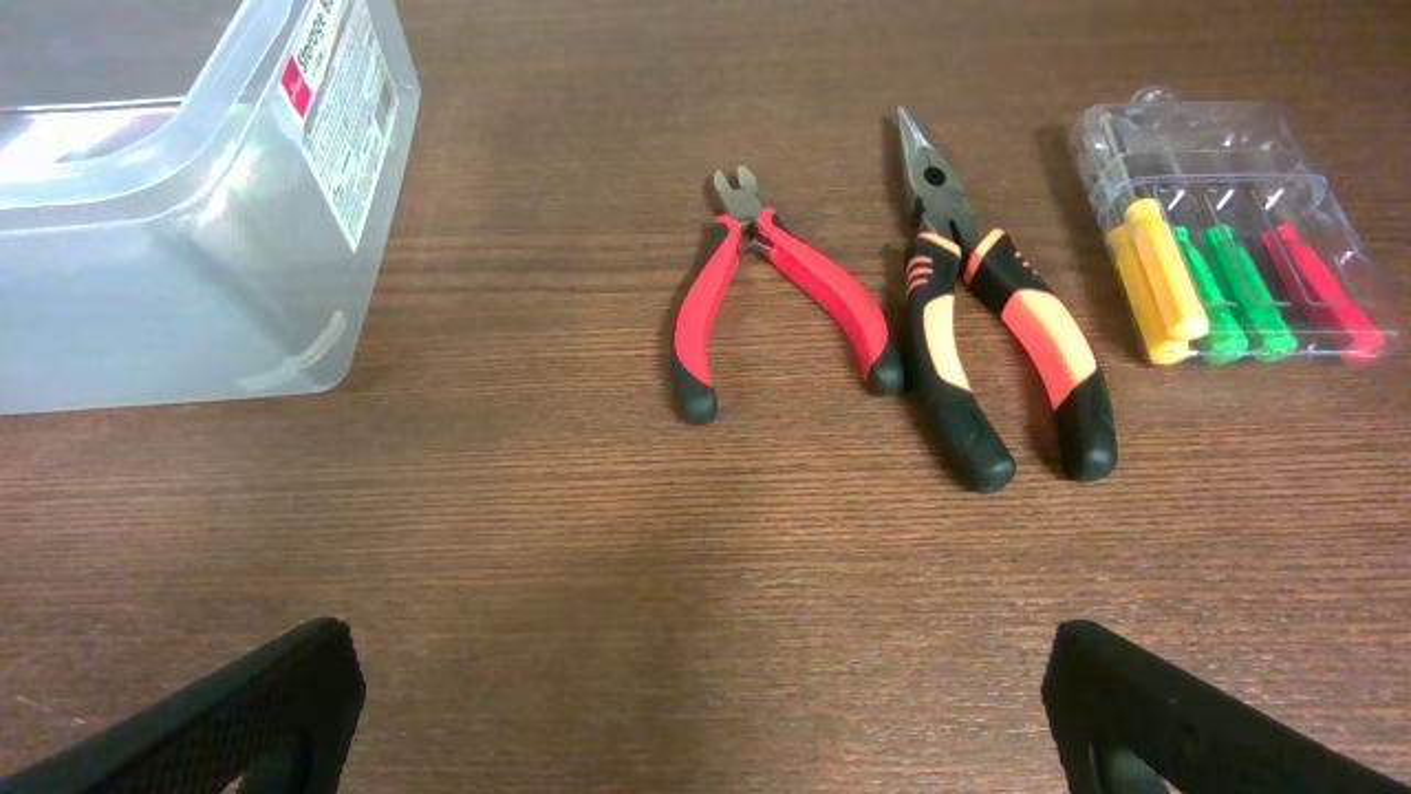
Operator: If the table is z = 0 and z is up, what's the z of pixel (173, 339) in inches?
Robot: 1.6 inches
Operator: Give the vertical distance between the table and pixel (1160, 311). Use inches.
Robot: 0.6 inches
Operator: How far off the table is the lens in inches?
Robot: 7.6 inches
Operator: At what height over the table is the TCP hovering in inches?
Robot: 3.8 inches
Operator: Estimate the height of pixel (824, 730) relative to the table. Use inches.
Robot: 0.0 inches
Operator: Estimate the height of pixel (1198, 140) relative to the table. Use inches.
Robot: 0.9 inches
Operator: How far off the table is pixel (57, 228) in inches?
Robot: 3.5 inches
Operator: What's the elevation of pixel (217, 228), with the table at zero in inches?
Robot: 3.1 inches
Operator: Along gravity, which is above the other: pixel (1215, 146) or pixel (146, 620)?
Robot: Pixel (1215, 146)
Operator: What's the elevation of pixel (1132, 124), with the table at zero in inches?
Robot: 0.9 inches
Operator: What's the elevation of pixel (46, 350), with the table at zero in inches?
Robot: 1.6 inches
